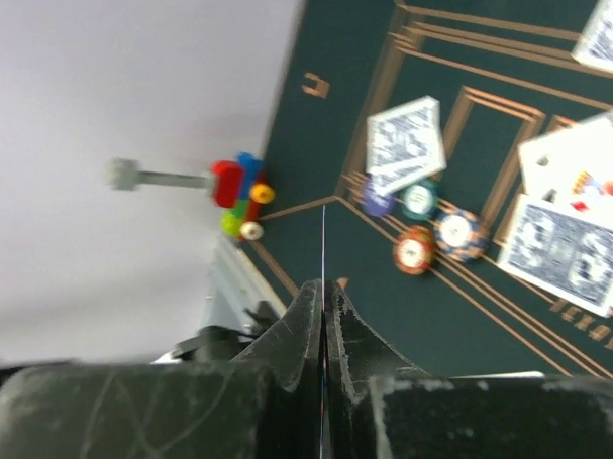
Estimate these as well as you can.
- Can you tell how far the spot at (x=330, y=14) is from the camera? (in cm) Round it. Just the number.
= 56
- When you look at this photo, can you tell me which of the two, the spot at (x=167, y=205) or the spot at (x=158, y=13), is positioned farther away from the camera that took it?
= spot at (x=167, y=205)
- Along the viewing direction, how far away is the spot at (x=451, y=262)? (in cm) Round it. Just the number.
= 39
